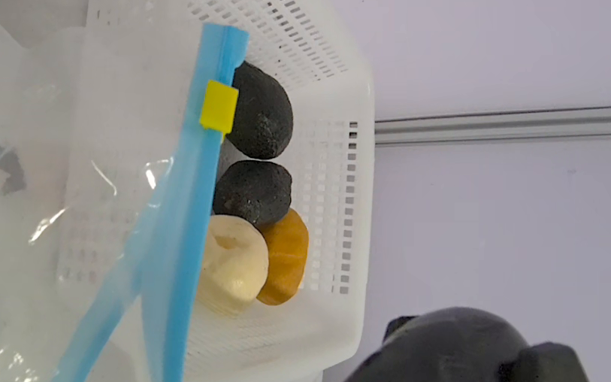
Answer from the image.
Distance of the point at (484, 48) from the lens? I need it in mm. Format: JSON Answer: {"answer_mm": 662}
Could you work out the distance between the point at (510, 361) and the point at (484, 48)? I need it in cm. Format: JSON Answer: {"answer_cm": 56.9}
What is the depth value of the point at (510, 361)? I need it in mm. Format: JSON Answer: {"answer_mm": 149}
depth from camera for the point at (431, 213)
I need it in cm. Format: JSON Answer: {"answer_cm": 82.3}
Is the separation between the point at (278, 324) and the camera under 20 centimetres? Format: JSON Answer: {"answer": false}
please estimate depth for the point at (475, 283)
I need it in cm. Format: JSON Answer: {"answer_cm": 78.4}
